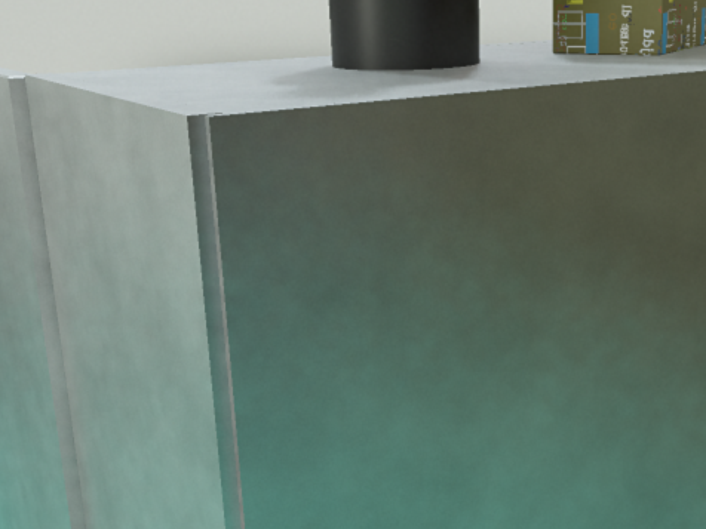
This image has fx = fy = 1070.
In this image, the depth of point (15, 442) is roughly 69.9 cm.
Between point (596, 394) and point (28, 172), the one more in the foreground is point (596, 394).
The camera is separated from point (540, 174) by 43.5 cm.
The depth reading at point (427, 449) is 43.5 cm.
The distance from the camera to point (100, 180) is 46.6 cm.
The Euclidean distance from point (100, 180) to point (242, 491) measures 15.3 cm.
